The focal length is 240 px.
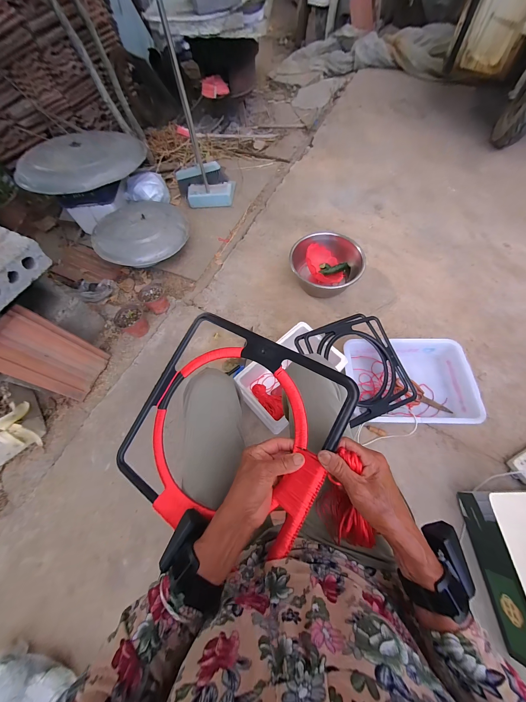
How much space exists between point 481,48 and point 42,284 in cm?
255.5

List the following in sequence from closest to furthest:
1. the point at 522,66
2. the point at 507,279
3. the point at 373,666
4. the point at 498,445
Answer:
the point at 373,666
the point at 498,445
the point at 507,279
the point at 522,66

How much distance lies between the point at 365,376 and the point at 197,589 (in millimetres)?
837

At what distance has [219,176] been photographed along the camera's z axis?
1.37m

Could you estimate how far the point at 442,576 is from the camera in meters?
0.26

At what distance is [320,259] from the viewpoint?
3.779 feet

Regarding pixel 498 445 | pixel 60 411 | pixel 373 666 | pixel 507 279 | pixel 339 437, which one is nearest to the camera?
pixel 373 666

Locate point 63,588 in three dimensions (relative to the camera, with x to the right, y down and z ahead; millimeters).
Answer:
(-591, 704, 714)

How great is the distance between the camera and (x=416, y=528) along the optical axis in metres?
0.27

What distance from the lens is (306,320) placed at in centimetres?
103.8

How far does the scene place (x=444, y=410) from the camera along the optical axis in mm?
880

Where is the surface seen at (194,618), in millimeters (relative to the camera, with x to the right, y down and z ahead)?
(-75, 292, 263)

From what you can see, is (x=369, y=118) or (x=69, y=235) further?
(x=369, y=118)

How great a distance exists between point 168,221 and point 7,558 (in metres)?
1.40

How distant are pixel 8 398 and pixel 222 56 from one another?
2227mm

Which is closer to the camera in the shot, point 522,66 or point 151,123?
point 522,66

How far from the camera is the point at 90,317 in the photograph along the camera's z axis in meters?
1.02

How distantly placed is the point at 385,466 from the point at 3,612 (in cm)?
120.2

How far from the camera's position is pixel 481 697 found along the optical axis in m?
0.23

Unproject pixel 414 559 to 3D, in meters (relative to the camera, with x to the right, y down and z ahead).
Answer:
(0.167, 0.230, 0.266)

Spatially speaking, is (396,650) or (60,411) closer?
(396,650)

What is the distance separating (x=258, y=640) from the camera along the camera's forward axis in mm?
219

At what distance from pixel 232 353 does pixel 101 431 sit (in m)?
0.75
